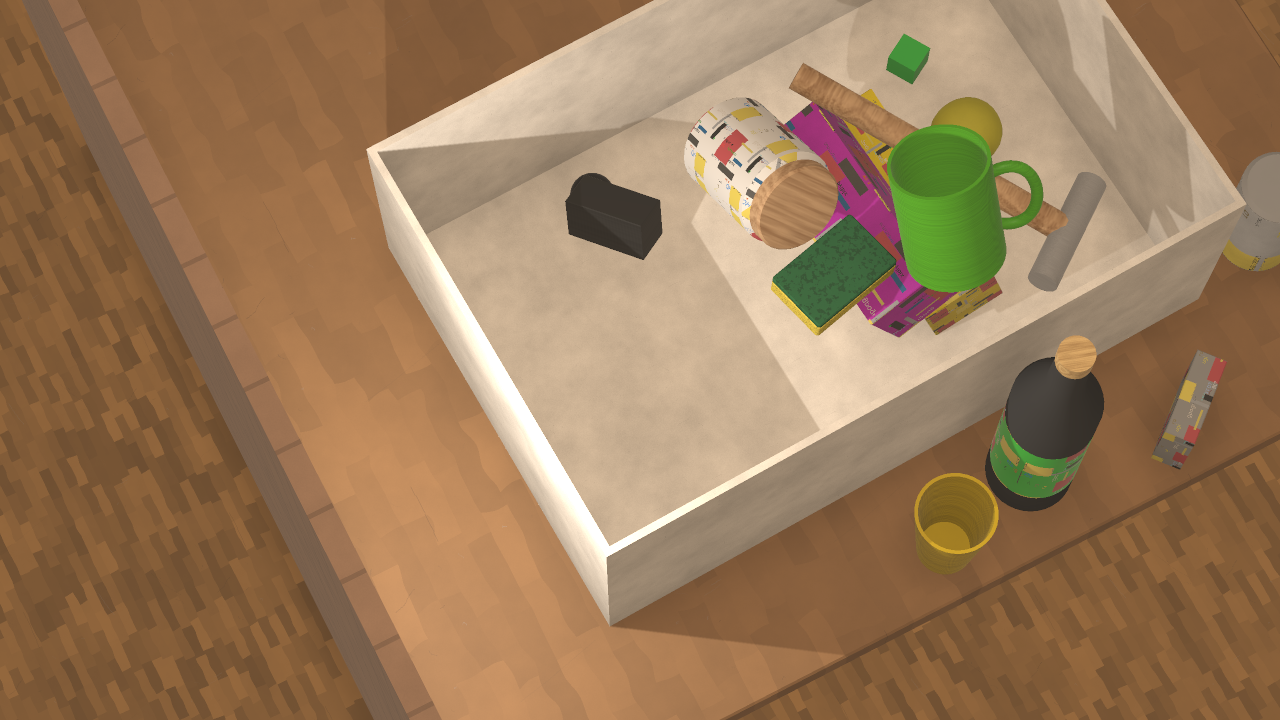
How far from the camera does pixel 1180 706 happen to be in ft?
11.139

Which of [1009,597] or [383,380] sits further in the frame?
[1009,597]

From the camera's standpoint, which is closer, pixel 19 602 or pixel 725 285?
pixel 725 285

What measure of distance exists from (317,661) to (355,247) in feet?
3.091

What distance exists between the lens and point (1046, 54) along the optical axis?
8.555 feet

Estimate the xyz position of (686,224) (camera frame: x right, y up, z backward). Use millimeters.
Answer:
(42, 121, -2603)

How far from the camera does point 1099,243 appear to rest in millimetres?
2596

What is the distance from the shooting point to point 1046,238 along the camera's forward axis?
8.141 ft

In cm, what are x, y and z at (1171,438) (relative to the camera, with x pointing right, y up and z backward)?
(45.1, -6.7, -247.0)

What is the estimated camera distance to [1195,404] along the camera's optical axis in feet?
8.102

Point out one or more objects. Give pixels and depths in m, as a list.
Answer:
- bottle (1046, 428): 2.329 m
- cup (953, 521): 2.505 m

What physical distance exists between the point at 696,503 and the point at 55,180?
1.573m

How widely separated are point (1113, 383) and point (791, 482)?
1.145 feet

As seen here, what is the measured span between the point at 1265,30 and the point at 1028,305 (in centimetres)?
125.0

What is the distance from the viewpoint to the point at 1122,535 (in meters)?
3.464

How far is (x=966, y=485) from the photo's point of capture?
7.977ft

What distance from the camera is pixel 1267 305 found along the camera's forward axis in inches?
101.53

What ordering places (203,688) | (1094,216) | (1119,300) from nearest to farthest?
(1119,300) → (1094,216) → (203,688)
